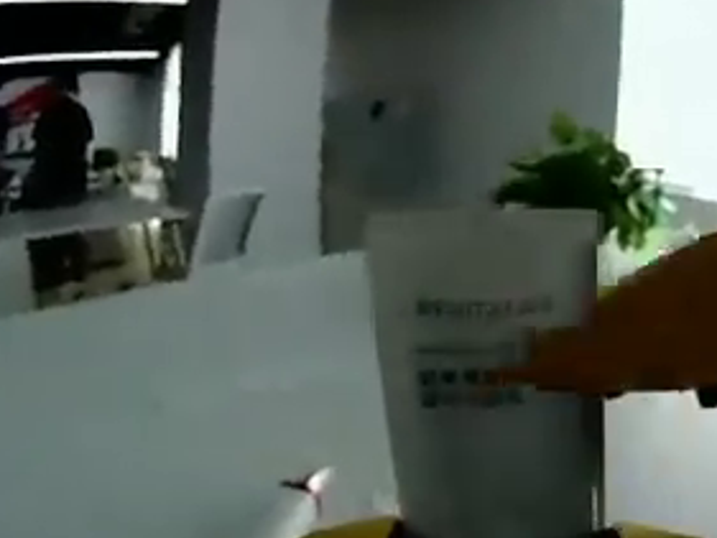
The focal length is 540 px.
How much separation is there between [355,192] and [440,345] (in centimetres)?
382.3

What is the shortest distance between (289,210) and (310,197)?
0.515 feet

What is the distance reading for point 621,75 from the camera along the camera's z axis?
90.88 inches

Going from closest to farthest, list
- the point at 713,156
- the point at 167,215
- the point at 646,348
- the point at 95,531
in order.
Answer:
the point at 646,348
the point at 95,531
the point at 713,156
the point at 167,215

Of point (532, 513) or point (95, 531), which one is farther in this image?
point (95, 531)

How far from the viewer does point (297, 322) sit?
3.018 feet

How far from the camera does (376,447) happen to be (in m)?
0.531

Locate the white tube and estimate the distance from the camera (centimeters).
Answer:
(498, 513), 8.8 centimeters

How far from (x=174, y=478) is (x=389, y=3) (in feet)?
11.845

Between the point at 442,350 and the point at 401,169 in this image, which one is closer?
the point at 442,350

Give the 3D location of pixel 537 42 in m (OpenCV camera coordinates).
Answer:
(0.908, -1.248, 2.645)

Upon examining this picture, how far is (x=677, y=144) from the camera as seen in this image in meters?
2.176

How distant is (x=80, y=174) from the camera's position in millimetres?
3795

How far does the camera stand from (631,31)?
7.423ft

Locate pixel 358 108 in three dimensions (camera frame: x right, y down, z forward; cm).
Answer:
(-3.5, -113.6, 376.6)

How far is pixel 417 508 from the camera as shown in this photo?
9.7 cm

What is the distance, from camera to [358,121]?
378.1 cm

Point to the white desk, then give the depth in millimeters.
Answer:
(113, 442), 543 millimeters

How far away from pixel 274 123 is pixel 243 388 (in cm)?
255.4
